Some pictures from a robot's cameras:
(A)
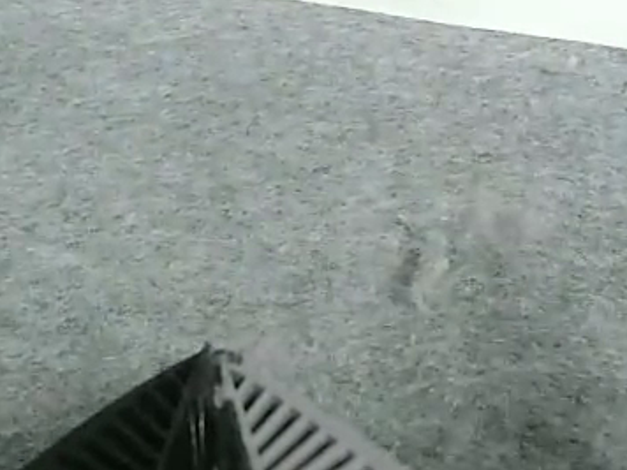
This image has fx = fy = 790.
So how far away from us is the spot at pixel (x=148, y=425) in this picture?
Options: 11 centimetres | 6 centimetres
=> 11 centimetres
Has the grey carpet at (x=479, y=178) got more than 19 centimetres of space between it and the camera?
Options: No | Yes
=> Yes
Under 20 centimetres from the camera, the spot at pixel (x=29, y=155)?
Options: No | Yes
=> No
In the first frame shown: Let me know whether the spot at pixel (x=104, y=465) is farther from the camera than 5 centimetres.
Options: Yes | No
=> Yes
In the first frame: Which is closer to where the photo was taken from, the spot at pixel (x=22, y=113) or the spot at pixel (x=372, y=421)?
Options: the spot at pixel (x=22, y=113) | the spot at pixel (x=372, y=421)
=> the spot at pixel (x=372, y=421)
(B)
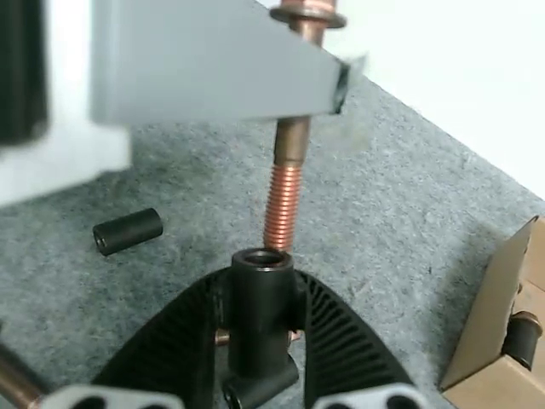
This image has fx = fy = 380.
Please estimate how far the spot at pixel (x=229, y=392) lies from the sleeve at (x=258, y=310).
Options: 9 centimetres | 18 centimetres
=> 9 centimetres
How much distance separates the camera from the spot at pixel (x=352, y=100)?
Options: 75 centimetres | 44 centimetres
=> 44 centimetres
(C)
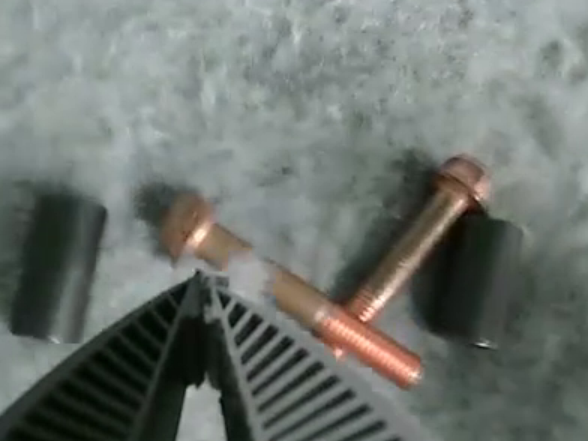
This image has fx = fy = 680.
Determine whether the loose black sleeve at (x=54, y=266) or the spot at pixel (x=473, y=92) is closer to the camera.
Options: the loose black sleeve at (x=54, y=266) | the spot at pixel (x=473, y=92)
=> the loose black sleeve at (x=54, y=266)
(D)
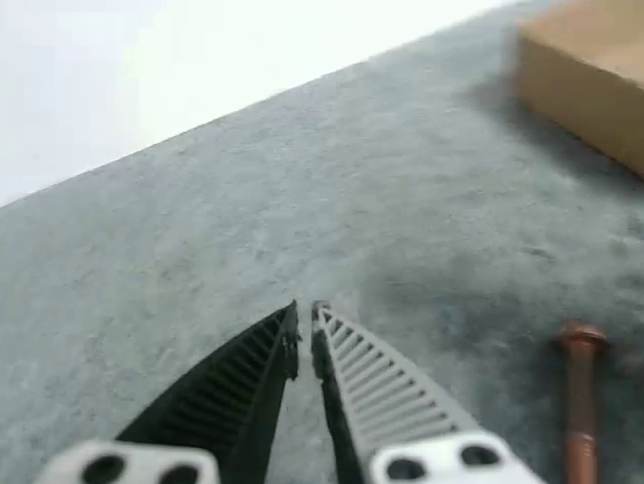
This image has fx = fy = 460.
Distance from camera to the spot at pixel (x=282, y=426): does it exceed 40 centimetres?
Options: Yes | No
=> No
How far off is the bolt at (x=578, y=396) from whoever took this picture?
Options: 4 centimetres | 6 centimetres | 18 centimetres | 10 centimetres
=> 18 centimetres
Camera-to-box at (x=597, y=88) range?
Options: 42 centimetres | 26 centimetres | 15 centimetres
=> 26 centimetres
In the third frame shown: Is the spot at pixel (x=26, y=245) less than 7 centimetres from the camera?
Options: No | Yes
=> No
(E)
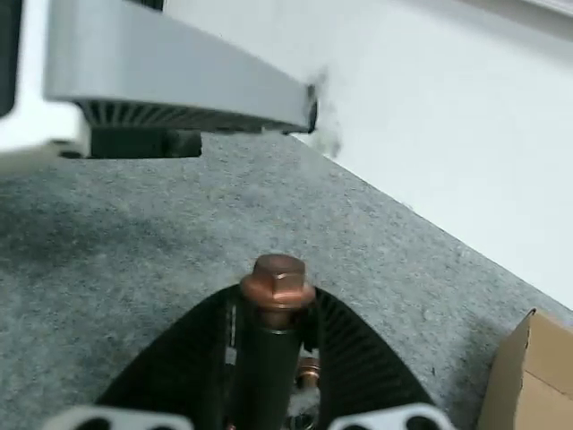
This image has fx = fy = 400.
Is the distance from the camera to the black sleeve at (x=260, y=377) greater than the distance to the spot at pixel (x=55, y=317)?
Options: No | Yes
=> No
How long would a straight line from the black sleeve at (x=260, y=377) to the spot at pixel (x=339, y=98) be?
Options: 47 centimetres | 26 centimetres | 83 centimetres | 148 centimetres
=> 47 centimetres
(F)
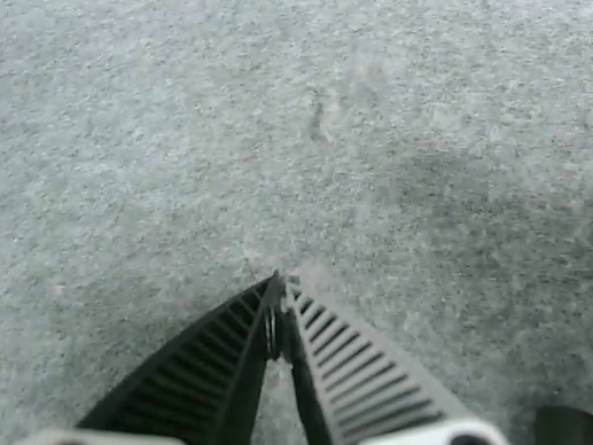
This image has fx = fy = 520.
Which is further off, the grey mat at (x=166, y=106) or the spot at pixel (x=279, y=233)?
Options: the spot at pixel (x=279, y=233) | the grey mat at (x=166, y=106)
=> the grey mat at (x=166, y=106)
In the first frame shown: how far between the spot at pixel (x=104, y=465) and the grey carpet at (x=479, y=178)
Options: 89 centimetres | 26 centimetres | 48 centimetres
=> 26 centimetres
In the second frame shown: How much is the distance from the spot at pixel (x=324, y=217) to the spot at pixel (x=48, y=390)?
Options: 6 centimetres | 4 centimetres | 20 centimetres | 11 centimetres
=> 20 centimetres
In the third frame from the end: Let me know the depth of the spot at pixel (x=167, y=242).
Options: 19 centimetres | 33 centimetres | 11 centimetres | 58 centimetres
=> 33 centimetres
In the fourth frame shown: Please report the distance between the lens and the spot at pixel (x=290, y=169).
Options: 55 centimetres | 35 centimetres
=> 35 centimetres
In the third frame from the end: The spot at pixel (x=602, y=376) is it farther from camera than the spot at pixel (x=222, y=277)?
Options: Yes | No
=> No
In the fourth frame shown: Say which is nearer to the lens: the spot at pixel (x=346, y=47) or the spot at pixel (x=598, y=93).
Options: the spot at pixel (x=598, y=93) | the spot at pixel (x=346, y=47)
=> the spot at pixel (x=598, y=93)
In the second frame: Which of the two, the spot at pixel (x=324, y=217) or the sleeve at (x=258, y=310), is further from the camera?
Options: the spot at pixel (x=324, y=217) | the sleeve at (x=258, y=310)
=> the spot at pixel (x=324, y=217)
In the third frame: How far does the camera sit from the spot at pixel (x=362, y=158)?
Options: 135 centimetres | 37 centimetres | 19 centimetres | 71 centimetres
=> 19 centimetres
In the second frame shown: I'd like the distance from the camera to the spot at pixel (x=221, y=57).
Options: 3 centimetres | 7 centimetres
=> 7 centimetres
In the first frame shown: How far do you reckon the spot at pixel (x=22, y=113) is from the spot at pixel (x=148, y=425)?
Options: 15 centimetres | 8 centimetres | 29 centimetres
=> 29 centimetres
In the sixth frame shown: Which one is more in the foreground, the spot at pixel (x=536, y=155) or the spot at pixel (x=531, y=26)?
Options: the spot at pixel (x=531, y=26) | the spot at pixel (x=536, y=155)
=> the spot at pixel (x=536, y=155)
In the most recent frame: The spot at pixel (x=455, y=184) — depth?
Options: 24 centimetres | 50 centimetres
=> 24 centimetres
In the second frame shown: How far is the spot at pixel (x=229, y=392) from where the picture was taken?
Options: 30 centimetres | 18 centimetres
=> 18 centimetres
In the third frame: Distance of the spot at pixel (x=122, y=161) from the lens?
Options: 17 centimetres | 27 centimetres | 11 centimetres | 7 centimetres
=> 17 centimetres
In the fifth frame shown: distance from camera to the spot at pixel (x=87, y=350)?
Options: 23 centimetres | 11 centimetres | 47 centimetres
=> 23 centimetres
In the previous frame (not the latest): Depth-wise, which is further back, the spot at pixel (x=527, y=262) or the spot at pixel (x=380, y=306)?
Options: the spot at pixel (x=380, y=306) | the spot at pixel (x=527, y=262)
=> the spot at pixel (x=527, y=262)
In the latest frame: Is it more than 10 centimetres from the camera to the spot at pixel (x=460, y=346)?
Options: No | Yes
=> Yes
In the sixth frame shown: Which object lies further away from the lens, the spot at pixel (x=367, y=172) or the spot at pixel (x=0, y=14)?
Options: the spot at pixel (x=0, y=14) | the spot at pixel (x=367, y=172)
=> the spot at pixel (x=0, y=14)
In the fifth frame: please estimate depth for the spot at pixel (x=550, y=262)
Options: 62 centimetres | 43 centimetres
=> 43 centimetres
